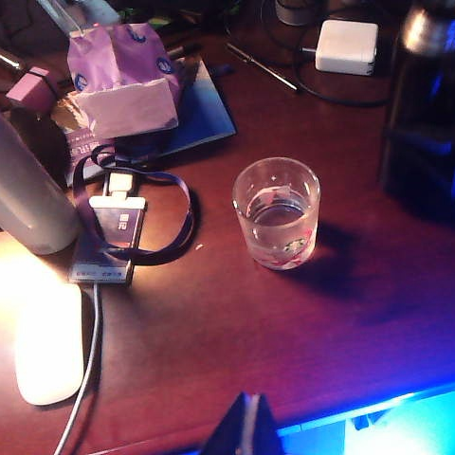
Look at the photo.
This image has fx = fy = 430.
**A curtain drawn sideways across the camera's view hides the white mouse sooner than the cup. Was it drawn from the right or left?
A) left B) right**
A)

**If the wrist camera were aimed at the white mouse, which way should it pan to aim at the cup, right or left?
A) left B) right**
B)

